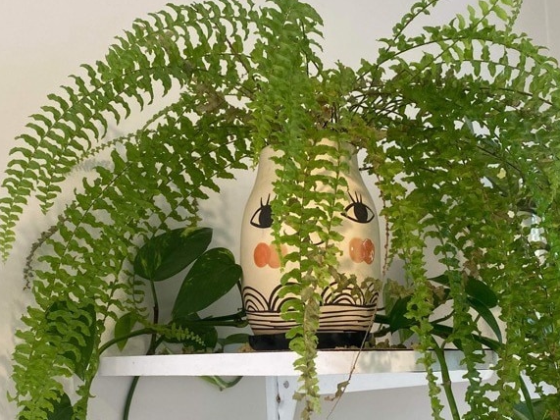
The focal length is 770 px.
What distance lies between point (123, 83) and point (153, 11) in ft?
1.16

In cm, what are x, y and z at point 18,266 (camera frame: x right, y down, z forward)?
(-30, 7, 87)

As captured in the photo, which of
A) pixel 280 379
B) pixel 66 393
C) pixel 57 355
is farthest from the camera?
pixel 280 379

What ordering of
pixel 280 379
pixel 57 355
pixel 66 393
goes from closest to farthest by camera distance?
1. pixel 57 355
2. pixel 66 393
3. pixel 280 379

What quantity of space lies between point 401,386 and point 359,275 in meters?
0.46

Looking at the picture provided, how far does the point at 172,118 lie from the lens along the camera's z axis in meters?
0.85

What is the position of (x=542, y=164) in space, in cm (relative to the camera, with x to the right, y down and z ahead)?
(25, -4, 75)

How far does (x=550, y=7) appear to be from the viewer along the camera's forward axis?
220cm

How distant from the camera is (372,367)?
29.4 inches

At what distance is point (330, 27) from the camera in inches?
54.6

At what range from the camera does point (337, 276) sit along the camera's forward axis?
71 cm

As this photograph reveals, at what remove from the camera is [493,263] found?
2.59 feet

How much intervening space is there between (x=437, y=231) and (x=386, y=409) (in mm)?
626

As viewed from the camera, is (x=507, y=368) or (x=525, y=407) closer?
(x=507, y=368)

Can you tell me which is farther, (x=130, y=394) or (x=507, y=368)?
(x=130, y=394)

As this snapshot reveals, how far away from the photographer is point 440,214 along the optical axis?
2.65ft

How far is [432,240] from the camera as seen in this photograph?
1.48m

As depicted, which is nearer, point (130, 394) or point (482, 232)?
point (482, 232)

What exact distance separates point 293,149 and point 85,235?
255 millimetres

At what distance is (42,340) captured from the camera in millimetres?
700

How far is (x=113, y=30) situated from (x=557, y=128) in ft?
1.96

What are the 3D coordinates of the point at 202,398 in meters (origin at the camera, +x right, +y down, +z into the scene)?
(-0.11, 0.26, 1.05)

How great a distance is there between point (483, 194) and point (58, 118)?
1.41 feet
